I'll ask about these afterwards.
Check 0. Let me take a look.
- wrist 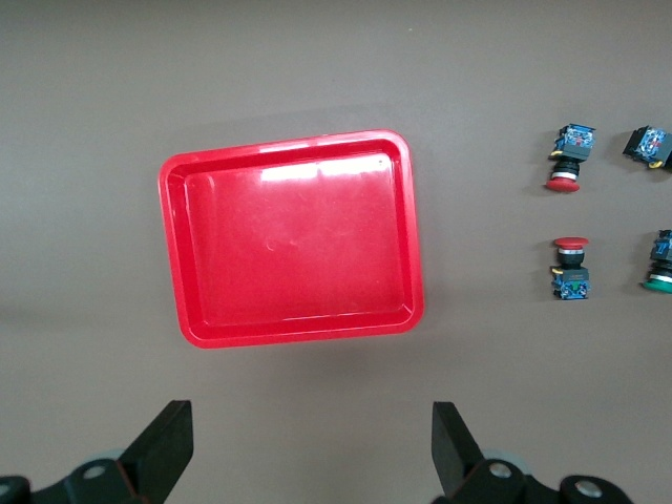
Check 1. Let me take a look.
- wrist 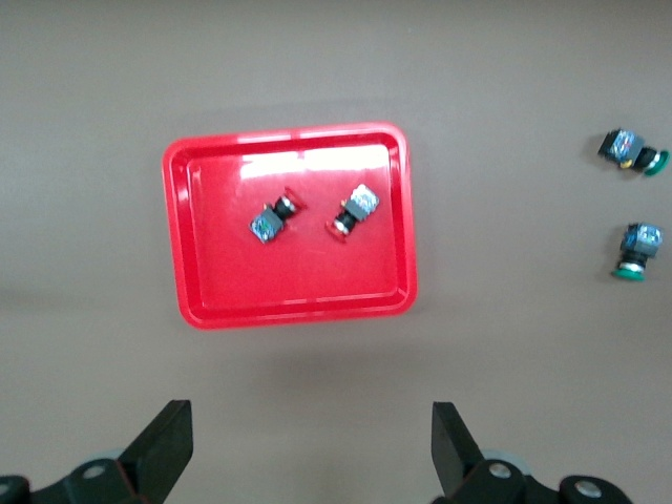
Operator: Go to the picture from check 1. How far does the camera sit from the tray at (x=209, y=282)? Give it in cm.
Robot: 58.7 centimetres
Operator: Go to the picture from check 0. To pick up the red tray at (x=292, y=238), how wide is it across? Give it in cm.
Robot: 33.1 centimetres
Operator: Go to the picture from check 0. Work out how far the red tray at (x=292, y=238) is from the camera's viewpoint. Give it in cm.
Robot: 55.7 centimetres
